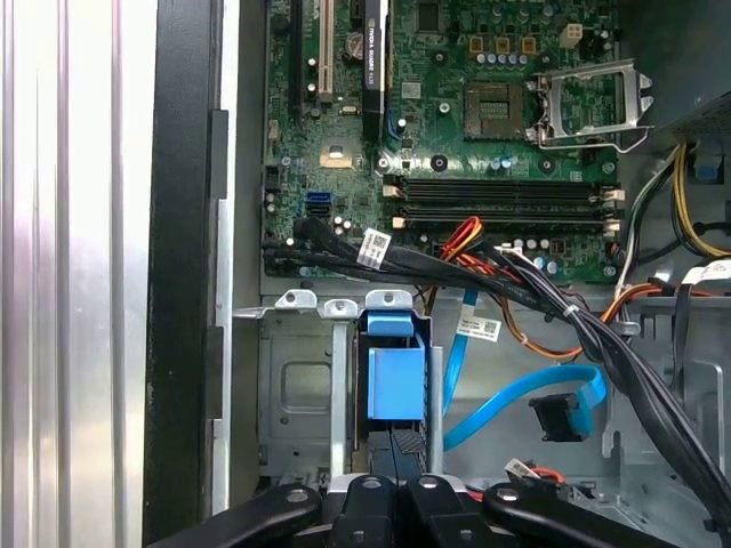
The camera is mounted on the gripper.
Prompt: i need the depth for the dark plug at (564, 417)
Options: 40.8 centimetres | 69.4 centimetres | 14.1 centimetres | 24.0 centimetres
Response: 14.1 centimetres

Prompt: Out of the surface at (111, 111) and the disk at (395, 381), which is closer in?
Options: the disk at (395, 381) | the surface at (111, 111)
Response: the disk at (395, 381)

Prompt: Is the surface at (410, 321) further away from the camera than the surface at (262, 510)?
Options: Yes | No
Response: Yes

